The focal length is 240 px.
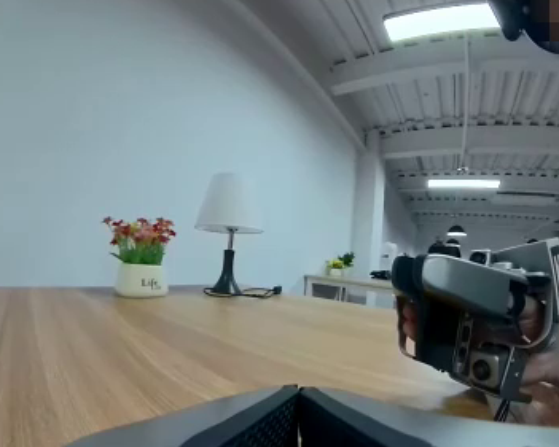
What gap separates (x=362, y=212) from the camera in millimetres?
2739

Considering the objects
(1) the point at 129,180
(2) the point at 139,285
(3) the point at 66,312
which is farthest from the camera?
(1) the point at 129,180

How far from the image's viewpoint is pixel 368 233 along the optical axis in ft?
8.687

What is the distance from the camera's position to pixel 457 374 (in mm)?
149

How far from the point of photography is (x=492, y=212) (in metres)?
3.471

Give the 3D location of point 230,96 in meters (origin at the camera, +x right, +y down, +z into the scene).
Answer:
(-0.309, -0.806, 1.446)

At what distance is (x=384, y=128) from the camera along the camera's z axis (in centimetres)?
288.1

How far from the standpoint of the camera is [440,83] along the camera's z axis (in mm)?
1981

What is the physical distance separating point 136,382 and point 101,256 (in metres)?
0.998

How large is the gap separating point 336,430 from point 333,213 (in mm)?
2355

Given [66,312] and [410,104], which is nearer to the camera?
[66,312]

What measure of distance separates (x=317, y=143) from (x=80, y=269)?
6.587ft

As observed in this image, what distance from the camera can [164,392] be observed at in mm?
146

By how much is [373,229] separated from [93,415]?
9.148 ft

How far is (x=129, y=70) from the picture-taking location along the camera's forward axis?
0.988 metres

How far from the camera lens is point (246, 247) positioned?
150.7cm

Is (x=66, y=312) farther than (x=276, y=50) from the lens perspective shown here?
No

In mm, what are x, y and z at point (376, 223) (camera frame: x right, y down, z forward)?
(1123, -17, 2676)

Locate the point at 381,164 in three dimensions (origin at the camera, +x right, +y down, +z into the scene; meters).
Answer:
(1.262, -0.761, 2.874)

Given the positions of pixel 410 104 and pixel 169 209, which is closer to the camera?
pixel 169 209

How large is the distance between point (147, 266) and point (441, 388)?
53.7 centimetres

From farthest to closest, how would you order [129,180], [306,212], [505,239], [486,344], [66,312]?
[505,239] → [306,212] → [129,180] → [66,312] → [486,344]

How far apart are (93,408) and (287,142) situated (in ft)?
6.249
